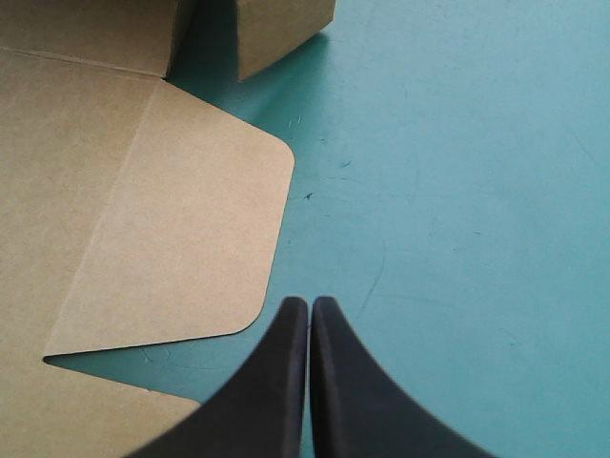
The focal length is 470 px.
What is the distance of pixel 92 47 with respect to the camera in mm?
313

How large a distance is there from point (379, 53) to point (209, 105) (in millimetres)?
127

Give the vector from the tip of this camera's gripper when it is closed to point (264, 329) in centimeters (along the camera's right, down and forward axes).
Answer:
(-2.2, 3.1, 12.0)

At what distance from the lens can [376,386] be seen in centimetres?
7.9

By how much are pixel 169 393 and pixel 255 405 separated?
0.569 feet

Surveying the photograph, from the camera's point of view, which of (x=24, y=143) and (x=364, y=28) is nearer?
(x=24, y=143)

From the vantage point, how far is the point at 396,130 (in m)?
0.307

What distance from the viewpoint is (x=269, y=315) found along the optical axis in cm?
24.7

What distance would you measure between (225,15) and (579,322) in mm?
298

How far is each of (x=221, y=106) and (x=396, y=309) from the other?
0.166 m

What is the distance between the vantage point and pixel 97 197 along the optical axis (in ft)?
0.880

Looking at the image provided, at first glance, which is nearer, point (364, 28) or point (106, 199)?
point (106, 199)

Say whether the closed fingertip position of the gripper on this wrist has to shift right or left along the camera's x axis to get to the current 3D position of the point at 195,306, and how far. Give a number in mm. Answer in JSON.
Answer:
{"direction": "left", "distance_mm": 57}

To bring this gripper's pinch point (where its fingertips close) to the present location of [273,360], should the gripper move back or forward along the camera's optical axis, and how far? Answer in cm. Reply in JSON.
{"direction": "back", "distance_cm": 3.5}

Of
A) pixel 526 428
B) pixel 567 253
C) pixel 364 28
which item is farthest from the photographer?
pixel 364 28

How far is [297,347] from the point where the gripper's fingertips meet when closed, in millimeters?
30

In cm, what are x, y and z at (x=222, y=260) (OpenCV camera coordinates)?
(-4.4, 3.0, 25.8)

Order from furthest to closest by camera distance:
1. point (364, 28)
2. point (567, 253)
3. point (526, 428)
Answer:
point (364, 28), point (567, 253), point (526, 428)

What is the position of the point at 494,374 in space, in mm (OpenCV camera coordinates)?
(98, 86, 244)

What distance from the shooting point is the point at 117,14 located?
326mm

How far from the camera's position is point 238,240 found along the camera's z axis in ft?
0.865

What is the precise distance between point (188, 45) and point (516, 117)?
0.748ft

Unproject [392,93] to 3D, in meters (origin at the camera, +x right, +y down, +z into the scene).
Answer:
(0.060, -0.077, 0.321)

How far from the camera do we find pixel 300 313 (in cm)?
10.7

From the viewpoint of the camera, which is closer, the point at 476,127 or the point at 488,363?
the point at 488,363

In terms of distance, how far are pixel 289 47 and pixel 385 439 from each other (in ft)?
0.917

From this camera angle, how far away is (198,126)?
296 millimetres
